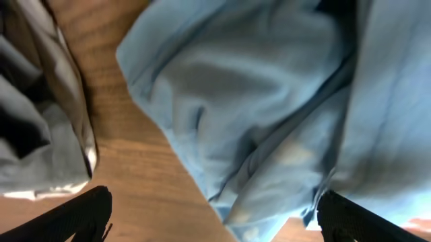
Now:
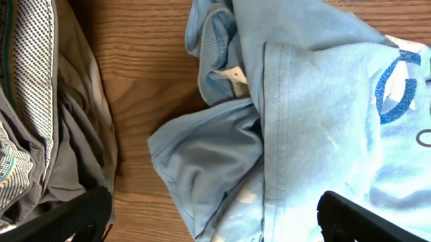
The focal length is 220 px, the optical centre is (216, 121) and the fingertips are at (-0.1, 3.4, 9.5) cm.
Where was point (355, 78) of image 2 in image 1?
out of view
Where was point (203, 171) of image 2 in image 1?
[211, 109]
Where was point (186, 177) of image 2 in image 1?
[185, 117]
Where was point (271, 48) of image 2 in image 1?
out of view
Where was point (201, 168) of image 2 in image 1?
[208, 103]
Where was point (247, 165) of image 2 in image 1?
[299, 95]
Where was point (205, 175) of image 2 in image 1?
[215, 116]
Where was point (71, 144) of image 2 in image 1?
out of view
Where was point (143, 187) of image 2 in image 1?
[131, 132]
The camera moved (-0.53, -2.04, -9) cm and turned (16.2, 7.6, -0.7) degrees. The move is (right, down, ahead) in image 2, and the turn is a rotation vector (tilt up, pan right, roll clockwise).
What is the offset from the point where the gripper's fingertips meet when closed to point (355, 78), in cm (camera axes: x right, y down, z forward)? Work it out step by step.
Same point in image 1: out of view, so can't triangulate
Depth ≈ 15.9 cm
Right of the camera ≈ 10.2 cm
Down from the camera ≈ -3.2 cm
From the fingertips = (right, down, depth) − fingertips = (10.2, -3.2, 15.9) − (-0.1, 3.4, 9.5) = (10.3, -6.6, 6.4) cm
If I closed now, would that point be between the fingertips? no
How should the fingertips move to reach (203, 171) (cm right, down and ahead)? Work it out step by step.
Same point in image 1: (211, 109)
Lens distortion: small
Corrected for the turn = (211, 109) rotated by (-16.2, -7.6, 0.7) degrees = (181, 172)
Shift in x = 181 − 203 = -22 px
Pixels from centre = 181 − 216 = -35 px
Depth = (focal length × move right − pixels from centre × move ahead) / shift = (220 × (-0.53) − (-35) × (-9)) / (-22) = (-116.6 − 315) / (-22) = -431.6 / (-22) = 19.6 cm
Right of the camera = (x − centre x) × depth / focal length = (203 − 216) × 19.6 / 220 = -1.2 cm
Down from the camera = (y − centre y) × depth / focal length = (171 − 121) × 19.6 / 220 = 4.5 cm
From the fingertips = (right, down, depth) − fingertips = (-1.2, 4.5, 19.6) − (-0.1, 3.4, 9.5) = (-1.1, 1.1, 10.1) cm
If I closed now, would that point be between the fingertips? no
